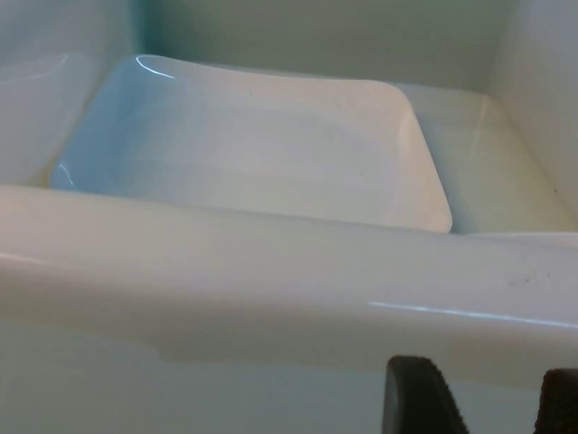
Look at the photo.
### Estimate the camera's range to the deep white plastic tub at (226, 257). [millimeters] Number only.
131

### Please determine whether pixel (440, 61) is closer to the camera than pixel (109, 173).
No.

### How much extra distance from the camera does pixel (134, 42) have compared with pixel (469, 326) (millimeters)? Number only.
404

